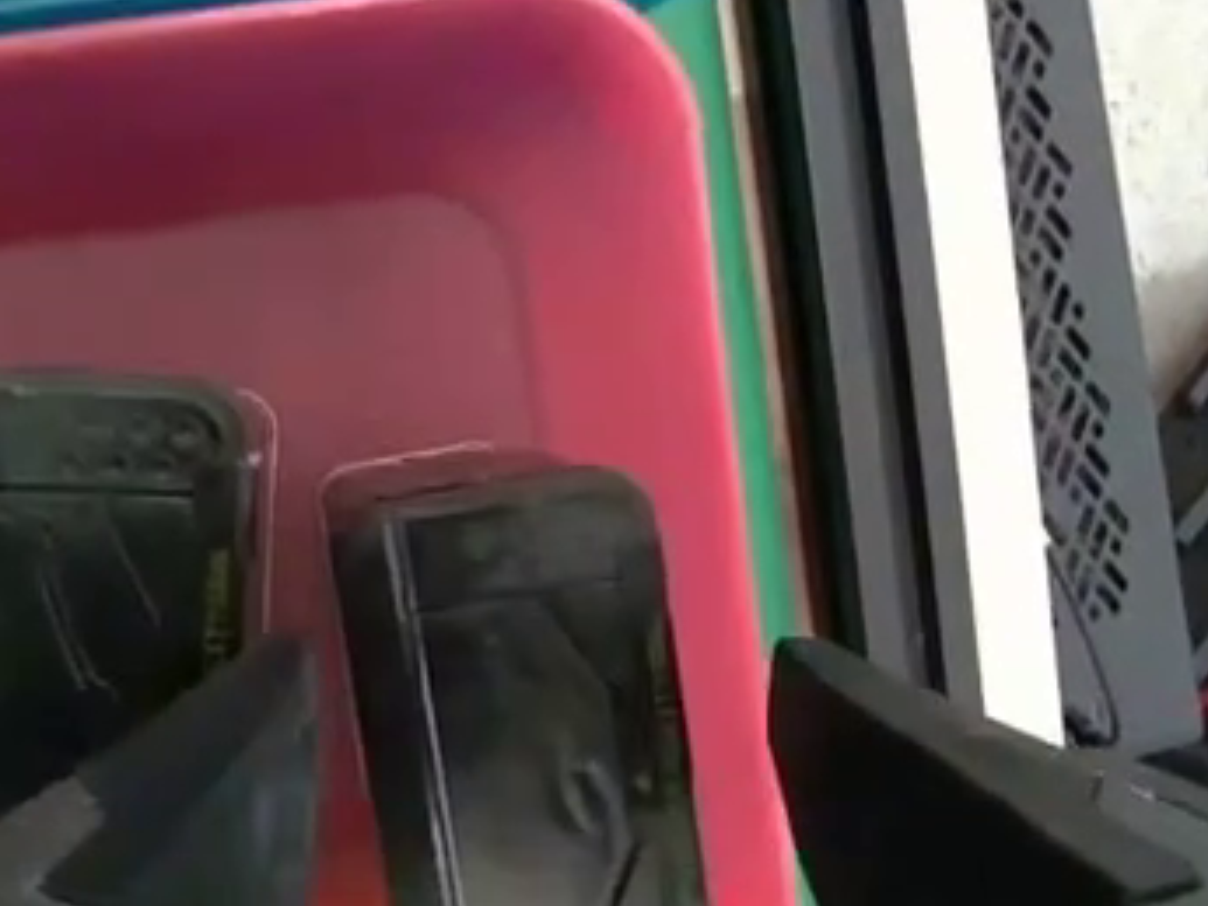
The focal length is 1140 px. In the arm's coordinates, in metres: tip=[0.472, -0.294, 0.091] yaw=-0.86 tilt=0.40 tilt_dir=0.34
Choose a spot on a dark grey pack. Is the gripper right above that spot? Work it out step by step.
Dark grey pack: at (519, 725)
Going straight down, the gripper lands at: (548, 679)
Offset right in the picture ≈ -0.003 m
Offset up in the picture ≈ -0.005 m
Picture right, in the arm's axes = (cos(yaw), sin(yaw)) = (cos(-0.86), sin(-0.86)) = (0.652, -0.758)
Picture up, in the arm's axes = (-sin(yaw), cos(yaw)) = (0.758, 0.652)
Move = offset right × picture right + offset up × picture up = -0.003 × (0.652, -0.758) + (-0.005) × (0.758, 0.652) = (-0.006, -0.001) m
New position = tip + move = (0.472, -0.294) + (-0.006, -0.001) = (0.466, -0.295) m
Distance to move = √((-0.006)² + (-0.001)²) = 0.006 m
Lined up (within 0.02 m)? 0.006 < 0.02, so yes
